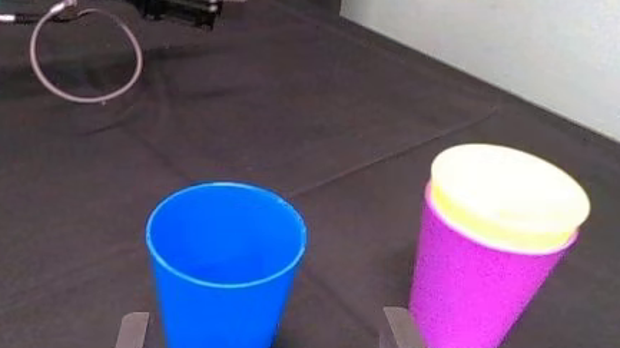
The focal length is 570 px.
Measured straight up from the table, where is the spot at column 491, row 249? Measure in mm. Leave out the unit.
81
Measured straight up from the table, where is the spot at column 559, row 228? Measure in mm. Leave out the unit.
93
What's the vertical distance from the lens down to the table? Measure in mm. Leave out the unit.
230
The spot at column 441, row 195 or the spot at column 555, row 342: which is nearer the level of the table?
spot at column 555, row 342
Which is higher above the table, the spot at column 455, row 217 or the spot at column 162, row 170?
spot at column 455, row 217
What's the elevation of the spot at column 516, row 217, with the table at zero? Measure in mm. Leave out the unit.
92
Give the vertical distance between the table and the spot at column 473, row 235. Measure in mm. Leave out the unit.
83
